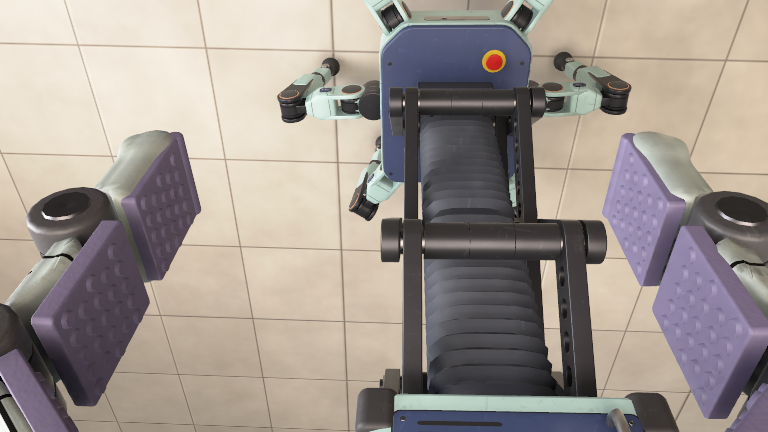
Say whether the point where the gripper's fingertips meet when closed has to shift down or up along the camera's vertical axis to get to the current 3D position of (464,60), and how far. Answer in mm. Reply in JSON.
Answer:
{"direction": "up", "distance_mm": 309}

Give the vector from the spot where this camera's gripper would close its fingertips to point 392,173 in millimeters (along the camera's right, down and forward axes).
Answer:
(16, -90, 1234)

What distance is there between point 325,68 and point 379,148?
0.266 m

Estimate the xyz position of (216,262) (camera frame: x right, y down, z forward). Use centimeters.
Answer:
(-55.4, 15.4, 195.2)

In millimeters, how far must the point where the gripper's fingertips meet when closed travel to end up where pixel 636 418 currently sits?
486

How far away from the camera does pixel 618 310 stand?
2018 mm

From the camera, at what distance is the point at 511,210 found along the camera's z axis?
0.923 meters

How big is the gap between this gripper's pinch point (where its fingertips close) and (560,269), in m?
0.594

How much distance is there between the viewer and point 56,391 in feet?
0.325

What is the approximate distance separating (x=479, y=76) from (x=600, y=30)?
0.438 meters

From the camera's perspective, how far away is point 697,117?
5.190ft

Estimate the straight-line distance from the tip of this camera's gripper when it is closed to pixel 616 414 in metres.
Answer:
0.452

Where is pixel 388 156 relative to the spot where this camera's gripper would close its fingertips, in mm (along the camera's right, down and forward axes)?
(7, -127, 1207)

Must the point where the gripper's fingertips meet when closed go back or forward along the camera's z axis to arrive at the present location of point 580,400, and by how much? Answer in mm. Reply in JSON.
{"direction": "forward", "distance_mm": 405}

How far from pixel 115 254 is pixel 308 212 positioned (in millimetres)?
1719

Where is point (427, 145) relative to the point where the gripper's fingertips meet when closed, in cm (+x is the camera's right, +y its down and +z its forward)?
(7.6, -12.0, 93.6)

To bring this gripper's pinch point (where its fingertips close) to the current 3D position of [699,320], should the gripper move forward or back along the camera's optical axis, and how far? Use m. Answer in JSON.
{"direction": "back", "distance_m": 0.040}

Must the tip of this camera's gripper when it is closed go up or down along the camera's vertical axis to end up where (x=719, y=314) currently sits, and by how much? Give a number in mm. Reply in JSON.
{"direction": "down", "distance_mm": 24}

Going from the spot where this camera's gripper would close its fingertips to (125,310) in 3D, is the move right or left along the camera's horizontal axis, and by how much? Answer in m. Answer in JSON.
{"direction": "left", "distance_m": 0.052}

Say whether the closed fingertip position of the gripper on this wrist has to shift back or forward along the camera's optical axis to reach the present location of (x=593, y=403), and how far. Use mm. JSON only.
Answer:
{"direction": "forward", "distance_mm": 403}
